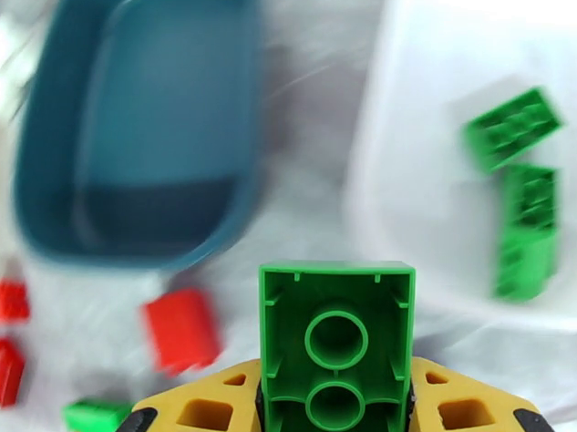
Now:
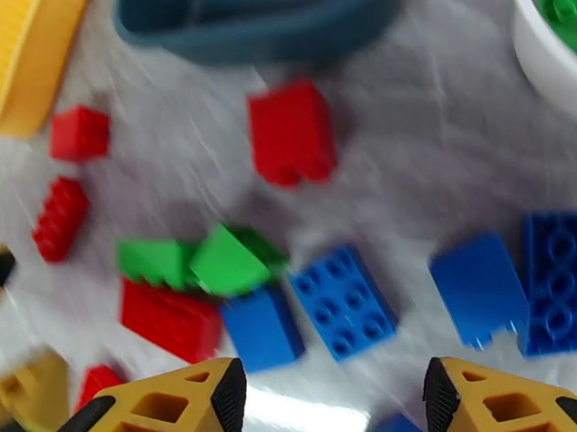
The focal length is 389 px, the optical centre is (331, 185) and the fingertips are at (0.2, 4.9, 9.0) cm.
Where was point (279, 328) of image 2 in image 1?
out of view
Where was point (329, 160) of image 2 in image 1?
[215, 352]
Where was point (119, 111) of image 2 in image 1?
[34, 280]
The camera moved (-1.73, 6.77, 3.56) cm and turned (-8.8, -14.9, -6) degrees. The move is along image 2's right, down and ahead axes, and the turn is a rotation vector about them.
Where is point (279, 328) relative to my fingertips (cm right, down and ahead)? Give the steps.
In image 1: out of view, so can't triangulate
Estimated depth ≈ 17.7 cm
Right of the camera ≈ -2.5 cm
Down from the camera ≈ 6.9 cm
Offset = (right, down, depth) − fingertips = (-2.5, 6.9, 17.7) − (0.2, 4.9, 9.0) = (-2.7, 2.0, 8.7) cm
Is that point where the fingertips would close? no
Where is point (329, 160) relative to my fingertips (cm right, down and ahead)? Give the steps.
In image 1: (215, 352)
Lens distortion: too large to triangulate
Estimated depth ≈ 18.0 cm
Right of the camera = (x − centre x) × depth ÷ focal length = (329 − 331) × 18.0 ÷ 389 = -0.1 cm
Down from the camera = (y − centre y) × depth ÷ focal length = (160 − 185) × 18.0 ÷ 389 = -1.2 cm
Offset = (right, down, depth) − fingertips = (-0.1, -1.2, 18.0) − (0.2, 4.9, 9.0) = (-0.3, -6.1, 9.0) cm
Is that point where the fingertips would close? no
